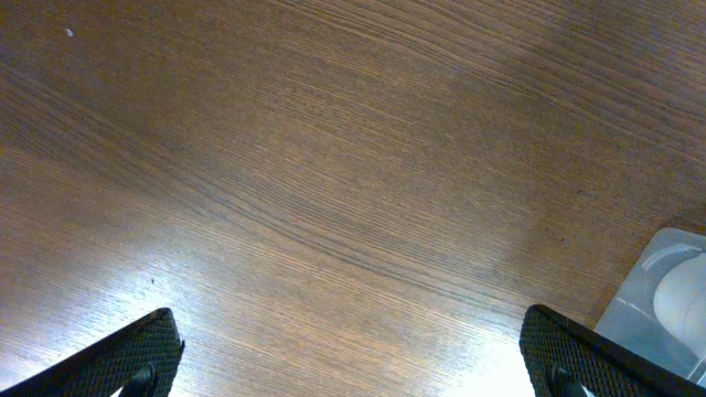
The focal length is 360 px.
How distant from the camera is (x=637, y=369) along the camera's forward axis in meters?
0.061

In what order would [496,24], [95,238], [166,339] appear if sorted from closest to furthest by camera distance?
[166,339]
[496,24]
[95,238]

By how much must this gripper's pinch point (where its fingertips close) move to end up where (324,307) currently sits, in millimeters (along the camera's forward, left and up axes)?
(199, 23, -55)

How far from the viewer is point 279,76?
0.841ft

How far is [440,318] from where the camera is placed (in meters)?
0.288

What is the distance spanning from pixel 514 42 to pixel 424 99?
70mm

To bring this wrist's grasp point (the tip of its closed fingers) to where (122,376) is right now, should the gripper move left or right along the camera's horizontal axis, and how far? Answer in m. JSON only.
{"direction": "left", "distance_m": 0.046}

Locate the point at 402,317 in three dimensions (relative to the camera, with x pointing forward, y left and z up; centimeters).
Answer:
(29.1, -3.9, -9.6)

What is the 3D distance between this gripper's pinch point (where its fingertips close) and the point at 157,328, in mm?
47

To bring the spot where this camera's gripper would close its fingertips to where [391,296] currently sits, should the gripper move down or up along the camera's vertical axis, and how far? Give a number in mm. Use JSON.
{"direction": "down", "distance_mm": 44}

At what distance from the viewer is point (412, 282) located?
0.930 feet

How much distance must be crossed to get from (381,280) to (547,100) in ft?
0.585

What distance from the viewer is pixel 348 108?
0.258 meters

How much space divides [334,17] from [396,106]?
0.243 ft

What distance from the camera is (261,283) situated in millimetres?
294

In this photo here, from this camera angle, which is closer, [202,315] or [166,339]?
[166,339]

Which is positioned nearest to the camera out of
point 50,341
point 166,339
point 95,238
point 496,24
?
point 166,339

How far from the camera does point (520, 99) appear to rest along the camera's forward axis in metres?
0.247

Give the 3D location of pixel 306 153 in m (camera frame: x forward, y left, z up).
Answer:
(0.267, 0.036, 0.034)

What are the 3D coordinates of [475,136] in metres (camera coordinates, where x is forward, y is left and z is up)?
(0.255, -0.087, 0.045)

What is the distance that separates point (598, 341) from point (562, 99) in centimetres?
22.0

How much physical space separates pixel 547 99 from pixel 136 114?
0.301 meters

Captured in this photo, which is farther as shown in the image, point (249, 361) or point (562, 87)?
point (249, 361)

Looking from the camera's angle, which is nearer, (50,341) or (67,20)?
(67,20)

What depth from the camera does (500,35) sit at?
0.239m

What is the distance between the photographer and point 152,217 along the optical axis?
11.36 inches

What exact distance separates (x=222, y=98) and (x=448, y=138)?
0.168m
